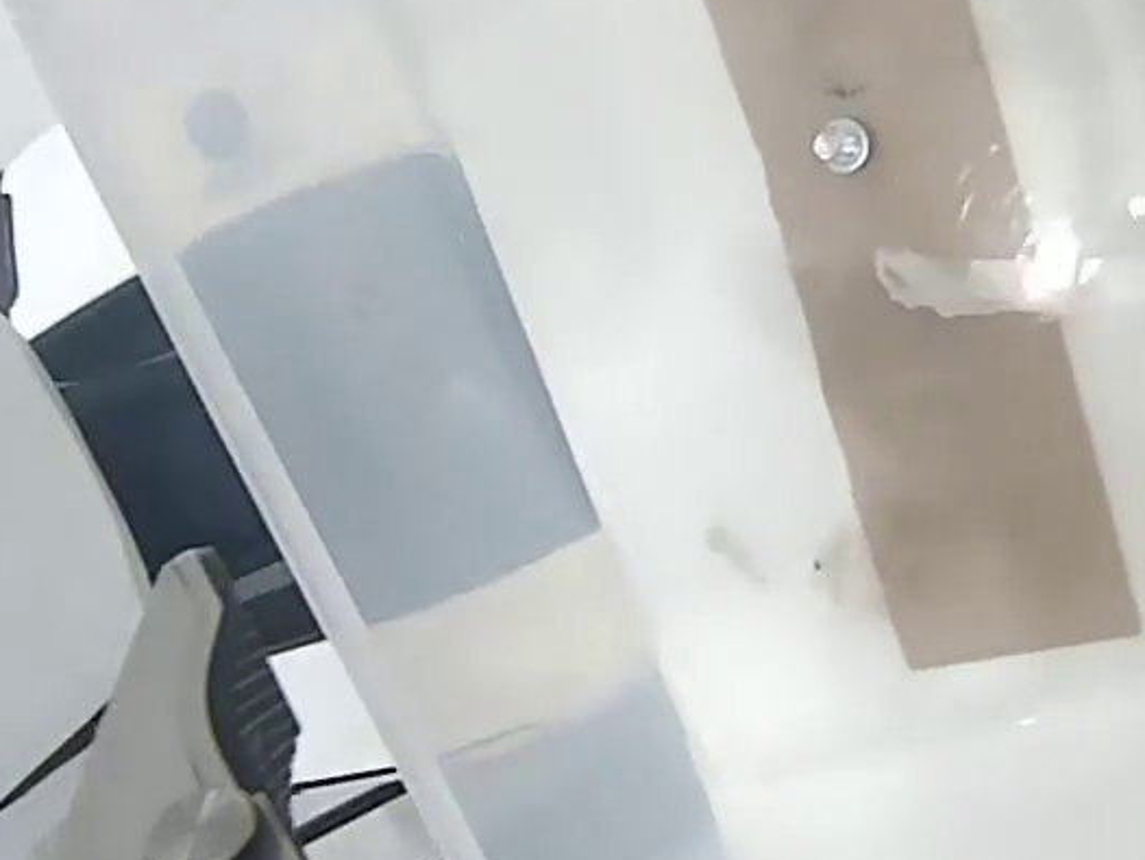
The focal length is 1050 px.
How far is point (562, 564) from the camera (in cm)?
30.9
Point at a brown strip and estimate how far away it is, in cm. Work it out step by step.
Location: (921, 440)
Endpoints: (787, 253), (1017, 184)
Size in pixels = √((1017 - 787)² + (253 - 184)²) = 240 px
Real size ≈ 5.6 cm
Distance = focal length × real size / size in pixels = 1050 × 5.6 / 240 = 24.5 cm
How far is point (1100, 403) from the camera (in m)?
0.248
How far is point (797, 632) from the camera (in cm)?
29.3
